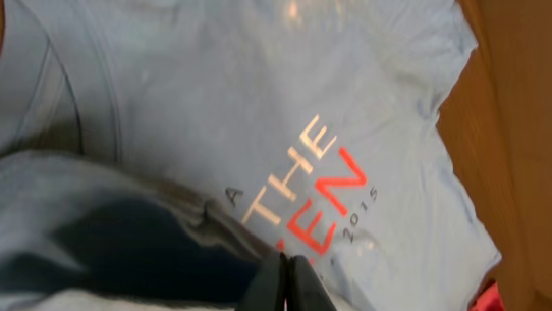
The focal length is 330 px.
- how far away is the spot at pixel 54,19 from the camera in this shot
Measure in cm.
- It's 15.1 cm away.
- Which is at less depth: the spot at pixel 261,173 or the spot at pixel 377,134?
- The spot at pixel 261,173.
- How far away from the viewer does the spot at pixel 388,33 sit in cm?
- It's about 27.8 cm away.
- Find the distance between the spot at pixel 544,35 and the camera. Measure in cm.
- Approximately 32.3 cm.
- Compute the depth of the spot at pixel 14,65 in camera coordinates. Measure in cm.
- Its depth is about 14.8 cm.
